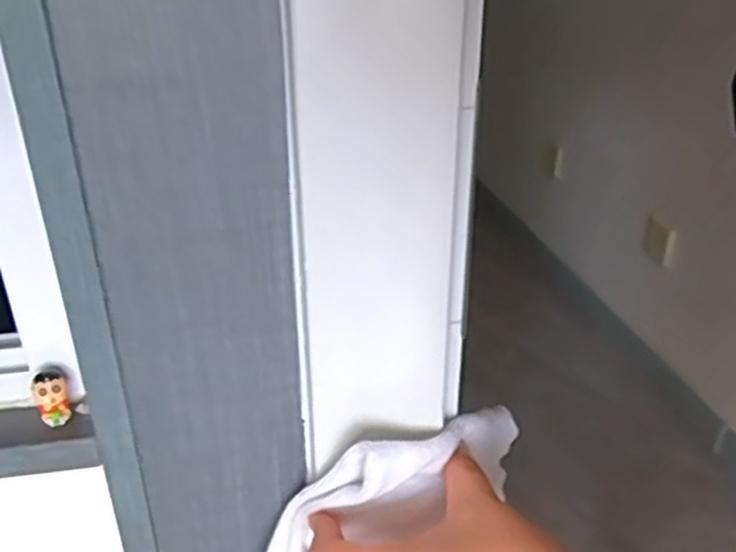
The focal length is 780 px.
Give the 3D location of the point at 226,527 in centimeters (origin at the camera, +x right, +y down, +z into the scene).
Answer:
(-7.2, 12.8, 37.8)

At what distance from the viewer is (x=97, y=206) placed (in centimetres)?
29.5

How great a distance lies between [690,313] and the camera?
1444 millimetres

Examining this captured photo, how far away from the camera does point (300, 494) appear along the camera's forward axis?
0.365 m

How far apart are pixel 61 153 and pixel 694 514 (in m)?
1.250

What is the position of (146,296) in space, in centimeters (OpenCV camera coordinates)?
(-9.3, 0.9, 31.7)

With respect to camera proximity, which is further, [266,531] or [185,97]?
[266,531]

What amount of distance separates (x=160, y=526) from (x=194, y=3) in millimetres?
241

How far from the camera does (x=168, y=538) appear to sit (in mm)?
372

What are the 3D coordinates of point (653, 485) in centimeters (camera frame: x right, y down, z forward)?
(48.1, 36.5, 137.0)

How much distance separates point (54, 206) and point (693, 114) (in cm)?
132.0

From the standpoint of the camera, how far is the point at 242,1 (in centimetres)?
28.1

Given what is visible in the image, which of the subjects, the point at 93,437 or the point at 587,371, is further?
the point at 587,371

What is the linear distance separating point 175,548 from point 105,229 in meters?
0.175

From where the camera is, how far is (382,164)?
314 millimetres

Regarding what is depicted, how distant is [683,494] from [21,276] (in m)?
1.251

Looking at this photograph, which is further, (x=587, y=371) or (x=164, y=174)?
(x=587, y=371)

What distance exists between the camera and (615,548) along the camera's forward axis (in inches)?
49.52

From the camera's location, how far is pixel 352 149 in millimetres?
309

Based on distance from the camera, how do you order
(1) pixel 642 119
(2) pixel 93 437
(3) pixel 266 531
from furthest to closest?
1. (1) pixel 642 119
2. (3) pixel 266 531
3. (2) pixel 93 437

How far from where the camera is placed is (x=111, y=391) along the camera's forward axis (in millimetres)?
331

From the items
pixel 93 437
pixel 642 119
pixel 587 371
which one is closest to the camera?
pixel 93 437

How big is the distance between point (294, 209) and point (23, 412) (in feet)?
0.558
